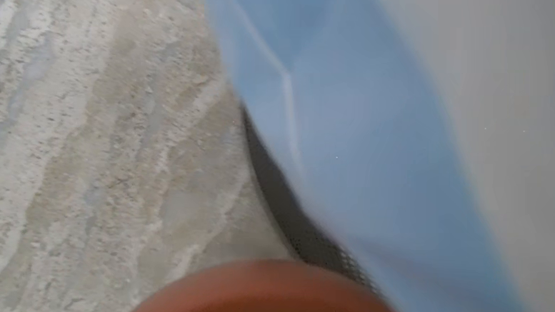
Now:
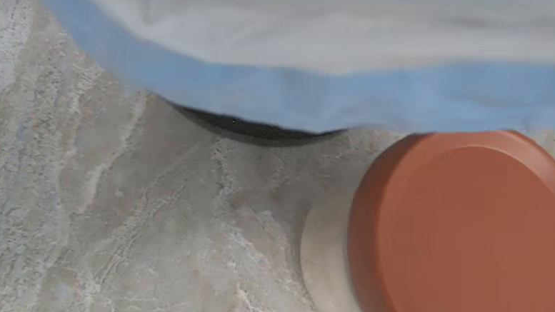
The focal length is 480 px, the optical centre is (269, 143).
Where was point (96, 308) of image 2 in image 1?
out of view
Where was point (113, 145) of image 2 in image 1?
[210, 220]
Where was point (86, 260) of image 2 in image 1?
out of view
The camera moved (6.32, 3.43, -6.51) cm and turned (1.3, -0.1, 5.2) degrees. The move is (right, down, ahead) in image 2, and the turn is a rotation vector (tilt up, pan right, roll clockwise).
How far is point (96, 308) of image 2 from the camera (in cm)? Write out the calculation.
Match in image 1: out of view, so can't triangulate
Depth ~ 24.0 cm
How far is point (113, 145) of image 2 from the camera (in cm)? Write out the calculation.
Match in image 1: (210, 220)
Lens distortion: small
Without the rotation = (210, 220) rotated by (-1.3, 0.1, -5.2) degrees = (218, 236)
Parallax in x = 218 - 113 = 105 px
Pixels from centre = 218 - 269 = -51 px
Depth = (focal length * move right - pixels from centre * move ahead) / parallax = (480 * 6.32 - (-51) * (-6.51)) / 105 = (3033.6 - 332.01) / 105 = 2701.59 / 105 = 25.7 cm
